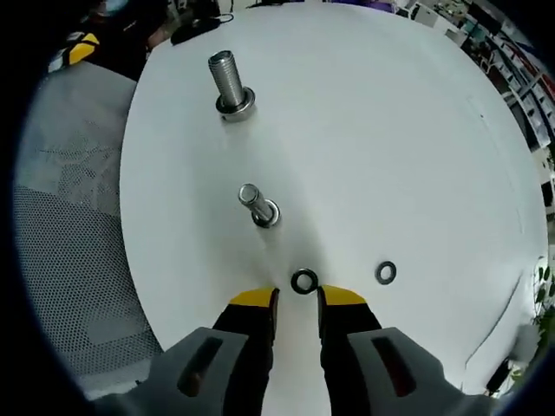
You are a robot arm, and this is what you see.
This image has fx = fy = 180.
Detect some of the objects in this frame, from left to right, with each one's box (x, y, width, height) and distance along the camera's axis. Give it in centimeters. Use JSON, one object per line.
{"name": "silver metal bolt", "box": [208, 50, 48, 72], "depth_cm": 13.2}
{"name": "black metal ring", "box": [291, 269, 27, 26], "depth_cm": 12.7}

